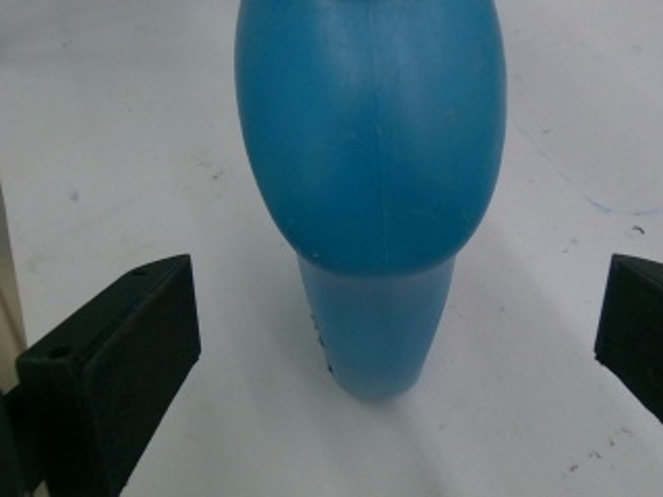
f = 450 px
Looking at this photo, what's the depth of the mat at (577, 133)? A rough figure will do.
~26 cm
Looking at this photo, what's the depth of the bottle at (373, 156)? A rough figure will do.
~8 cm
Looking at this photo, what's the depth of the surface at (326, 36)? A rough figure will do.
~7 cm
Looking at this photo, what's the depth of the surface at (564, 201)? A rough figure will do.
~24 cm
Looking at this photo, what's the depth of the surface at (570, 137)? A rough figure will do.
~26 cm
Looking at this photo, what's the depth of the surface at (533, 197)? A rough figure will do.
~24 cm
